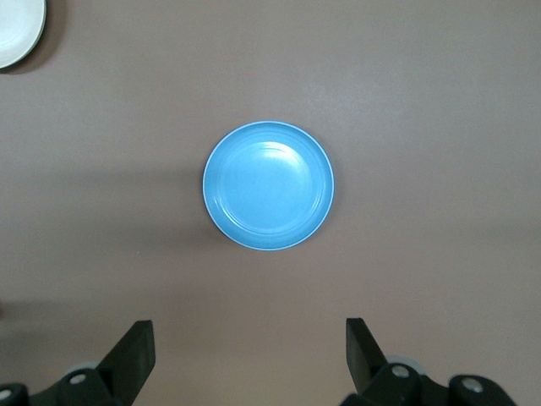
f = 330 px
> Let me know the depth of the blue plate located at (268,187). Use centimeters. Format: JSON
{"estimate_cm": 51.1}
> Let me know the depth of the surface at (250,134). Use centimeters. Format: JSON
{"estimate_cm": 48.9}
> Let me know the depth of the surface at (179,304). Use centimeters. Format: JSON
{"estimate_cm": 56.1}
> Let me know the depth of the surface at (431,353). Use centimeters. Format: JSON
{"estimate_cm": 57.6}
